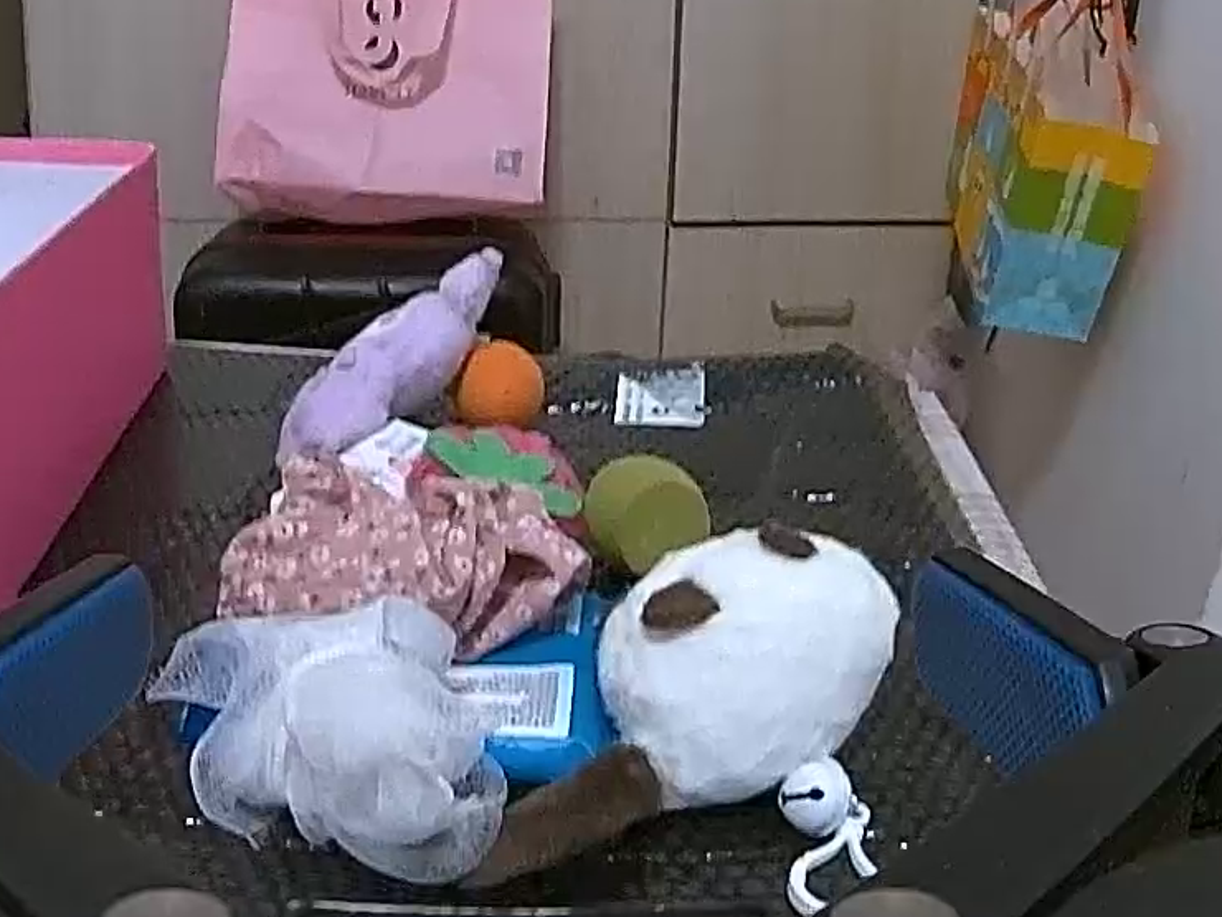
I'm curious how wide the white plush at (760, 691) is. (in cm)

It measures about 8.1 centimeters.

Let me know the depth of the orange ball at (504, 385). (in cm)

Roughly 51.5 centimeters.

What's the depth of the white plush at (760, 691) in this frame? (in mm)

It's 300 millimeters away.

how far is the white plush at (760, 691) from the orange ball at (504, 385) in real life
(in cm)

approx 23.4 centimeters

